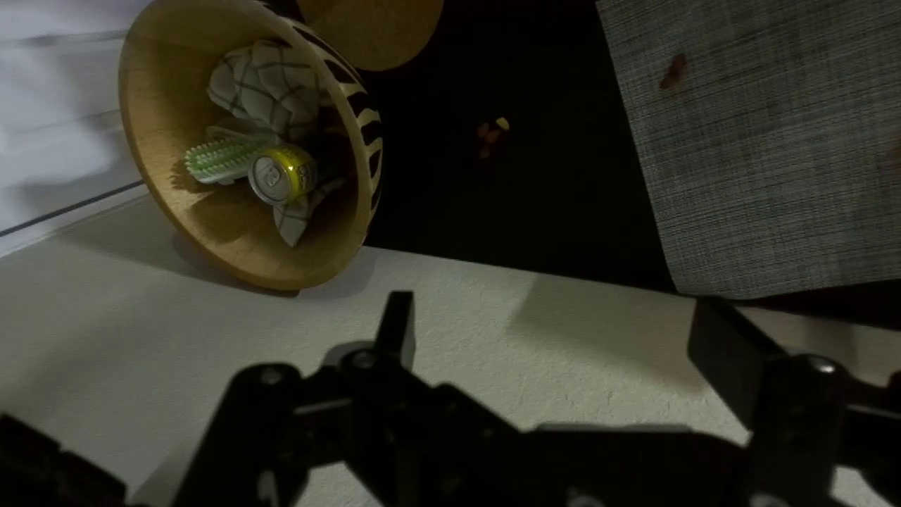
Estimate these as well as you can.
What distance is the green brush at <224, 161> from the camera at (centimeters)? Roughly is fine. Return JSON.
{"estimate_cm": 57}

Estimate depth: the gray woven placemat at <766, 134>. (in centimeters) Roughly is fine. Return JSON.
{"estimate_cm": 47}

